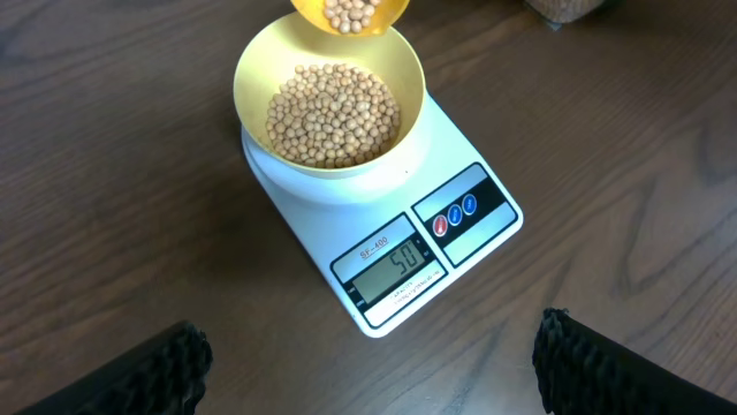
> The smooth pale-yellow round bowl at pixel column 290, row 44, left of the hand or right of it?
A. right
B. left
B.
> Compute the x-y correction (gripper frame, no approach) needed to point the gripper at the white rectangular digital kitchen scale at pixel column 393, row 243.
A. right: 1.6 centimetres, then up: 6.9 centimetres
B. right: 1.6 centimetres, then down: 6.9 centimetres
B.
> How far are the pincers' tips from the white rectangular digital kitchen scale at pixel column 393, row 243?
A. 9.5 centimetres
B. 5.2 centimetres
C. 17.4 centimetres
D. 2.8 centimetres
C.
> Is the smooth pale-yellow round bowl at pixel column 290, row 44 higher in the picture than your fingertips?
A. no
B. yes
B.
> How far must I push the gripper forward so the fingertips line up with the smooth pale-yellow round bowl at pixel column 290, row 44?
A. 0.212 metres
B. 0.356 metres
A.
